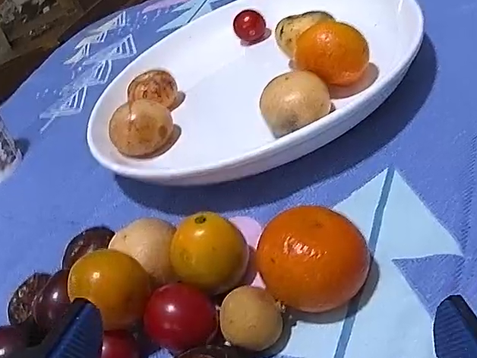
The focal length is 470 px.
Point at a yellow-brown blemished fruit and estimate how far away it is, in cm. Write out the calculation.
Position in the image: (252, 321)
Edges: (219, 318), (282, 318)
Span in pixels = 282 - 219 = 63 px
Real span: about 2.6 cm
Distance = focal length * real span / span in pixels = 470 * 2.6 / 63 = 19.4 cm
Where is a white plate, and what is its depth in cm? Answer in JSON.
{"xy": [227, 140], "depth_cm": 30.7}
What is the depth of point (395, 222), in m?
0.22
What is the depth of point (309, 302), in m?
0.18
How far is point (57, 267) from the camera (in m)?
0.28
